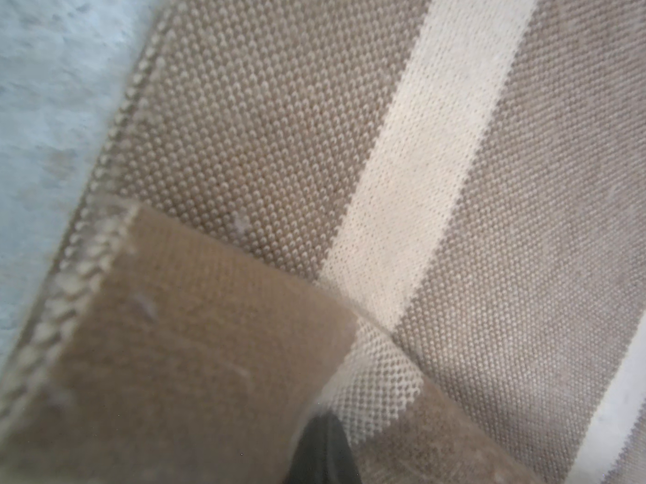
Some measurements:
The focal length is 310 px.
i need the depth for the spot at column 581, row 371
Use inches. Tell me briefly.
The distance between the lens and the spot at column 581, row 371 is 4.9 in.
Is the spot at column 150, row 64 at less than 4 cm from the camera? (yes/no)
No.
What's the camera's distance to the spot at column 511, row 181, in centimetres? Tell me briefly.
The distance between the lens and the spot at column 511, row 181 is 10.2 cm.
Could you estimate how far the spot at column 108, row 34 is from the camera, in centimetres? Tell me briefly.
From the viewpoint of this photo, the spot at column 108, row 34 is 7.3 cm away.
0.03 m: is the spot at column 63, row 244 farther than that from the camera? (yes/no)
Yes.
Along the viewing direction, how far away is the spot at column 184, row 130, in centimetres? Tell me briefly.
The spot at column 184, row 130 has a depth from the camera of 7.8 cm.
